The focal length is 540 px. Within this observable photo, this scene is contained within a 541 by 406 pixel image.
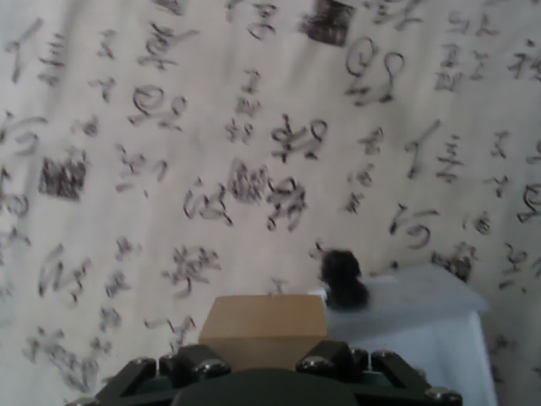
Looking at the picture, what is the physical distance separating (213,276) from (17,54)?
0.713ft

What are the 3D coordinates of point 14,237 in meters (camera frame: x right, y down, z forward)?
(-0.194, 0.026, 0.414)

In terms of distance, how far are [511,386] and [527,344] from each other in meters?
0.037

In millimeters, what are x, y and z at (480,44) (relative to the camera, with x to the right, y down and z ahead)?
(156, -117, 402)

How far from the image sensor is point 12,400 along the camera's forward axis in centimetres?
43.3

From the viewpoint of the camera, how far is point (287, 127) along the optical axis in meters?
0.404

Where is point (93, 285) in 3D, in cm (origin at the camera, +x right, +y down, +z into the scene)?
(-13.7, 6.4, 42.2)

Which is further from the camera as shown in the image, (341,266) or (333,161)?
(333,161)

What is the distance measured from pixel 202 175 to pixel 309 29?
134 mm

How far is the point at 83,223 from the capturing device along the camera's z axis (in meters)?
0.414

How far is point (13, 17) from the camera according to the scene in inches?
15.38

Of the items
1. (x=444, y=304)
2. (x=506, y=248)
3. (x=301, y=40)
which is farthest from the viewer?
(x=506, y=248)

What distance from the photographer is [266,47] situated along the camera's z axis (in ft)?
1.306

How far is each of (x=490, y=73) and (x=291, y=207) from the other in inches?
7.07

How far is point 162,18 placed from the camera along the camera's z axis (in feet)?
1.292

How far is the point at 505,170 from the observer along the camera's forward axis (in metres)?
0.416

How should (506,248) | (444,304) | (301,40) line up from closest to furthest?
(444,304) → (301,40) → (506,248)

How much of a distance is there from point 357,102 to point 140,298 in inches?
8.87

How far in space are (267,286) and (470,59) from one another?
9.10 inches

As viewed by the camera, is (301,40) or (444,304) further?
(301,40)

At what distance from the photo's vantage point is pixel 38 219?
1.354 ft

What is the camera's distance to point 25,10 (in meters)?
0.390

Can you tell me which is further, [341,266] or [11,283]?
[11,283]
